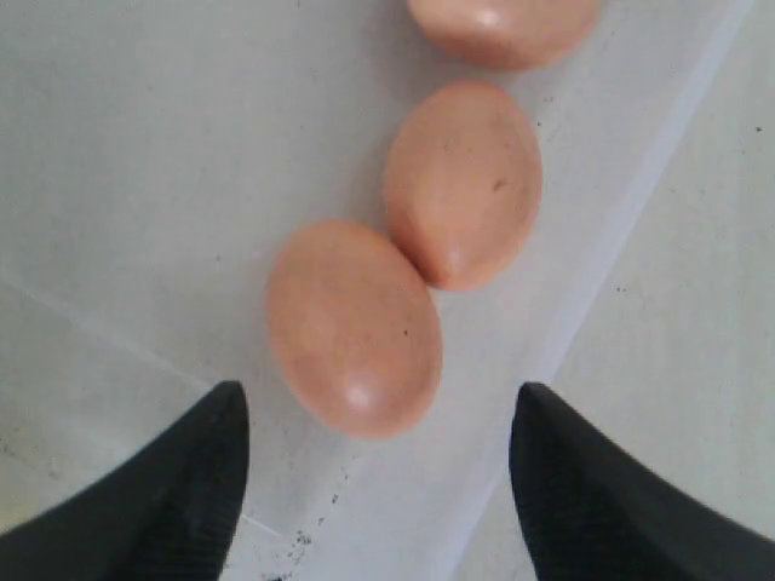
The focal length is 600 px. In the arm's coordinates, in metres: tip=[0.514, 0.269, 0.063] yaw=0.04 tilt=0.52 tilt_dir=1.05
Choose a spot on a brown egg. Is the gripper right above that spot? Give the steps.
Brown egg: pixel (464, 178)
Spot straight below the gripper: (362, 413)
Error right in the picture ≈ 0.024 m
Error up in the picture ≈ 0.055 m
Picture right, in the arm's axes = (cos(yaw), sin(yaw)) = (cos(0.04), sin(0.04)) = (0.999, 0.040)
Picture up, in the arm's axes = (-sin(yaw), cos(yaw)) = (-0.040, 0.999)
Move = error right × picture right + error up × picture up = 0.024 × (0.999, 0.040) + 0.055 × (-0.040, 0.999) = (0.022, 0.056) m
Goal = tip + move = (0.514, 0.269) + (0.022, 0.056) = (0.536, 0.325) m
Length of the move = √(0.022² + 0.056²) = 0.060 m
Lined up (within 0.02 m)? 0.060 ≥ 0.02, so no
